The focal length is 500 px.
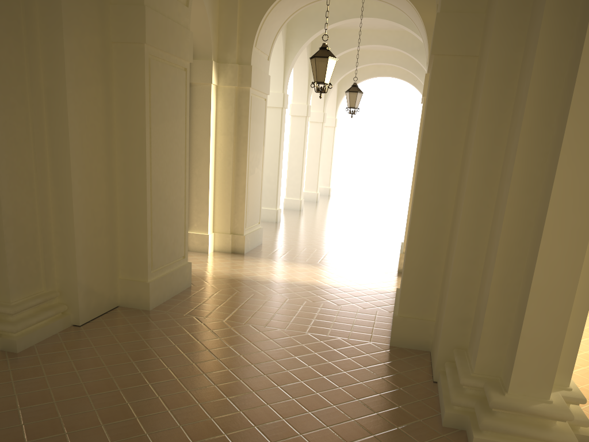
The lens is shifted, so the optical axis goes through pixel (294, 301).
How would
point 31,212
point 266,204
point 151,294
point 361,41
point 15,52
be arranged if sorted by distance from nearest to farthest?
point 15,52 < point 31,212 < point 151,294 < point 266,204 < point 361,41

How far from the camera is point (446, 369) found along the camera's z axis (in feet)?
18.0

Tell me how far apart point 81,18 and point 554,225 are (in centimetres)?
560

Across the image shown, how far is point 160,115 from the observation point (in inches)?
279

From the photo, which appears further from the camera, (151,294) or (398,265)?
(398,265)

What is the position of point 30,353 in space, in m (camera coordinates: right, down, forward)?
(-3.01, 0.59, 5.74)

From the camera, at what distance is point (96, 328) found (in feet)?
21.7

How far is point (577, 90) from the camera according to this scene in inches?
148

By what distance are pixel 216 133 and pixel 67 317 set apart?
602cm

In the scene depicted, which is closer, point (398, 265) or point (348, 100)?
point (398, 265)

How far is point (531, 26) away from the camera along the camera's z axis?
4.33 metres

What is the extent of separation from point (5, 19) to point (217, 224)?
6522 mm

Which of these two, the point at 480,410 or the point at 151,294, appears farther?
the point at 151,294

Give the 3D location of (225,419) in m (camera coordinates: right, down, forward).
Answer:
(-0.64, 1.10, 4.68)

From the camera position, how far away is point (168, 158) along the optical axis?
7461 mm

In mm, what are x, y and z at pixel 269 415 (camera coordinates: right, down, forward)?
(-238, 1089, 4798)

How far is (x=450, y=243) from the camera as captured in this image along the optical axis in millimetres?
5927

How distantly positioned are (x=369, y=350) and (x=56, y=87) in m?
4.89

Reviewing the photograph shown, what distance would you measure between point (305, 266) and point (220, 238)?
2.18 metres

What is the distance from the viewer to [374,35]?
17988 millimetres

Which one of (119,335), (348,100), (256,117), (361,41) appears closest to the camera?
(119,335)

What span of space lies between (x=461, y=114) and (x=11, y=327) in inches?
224

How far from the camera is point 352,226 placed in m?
17.1
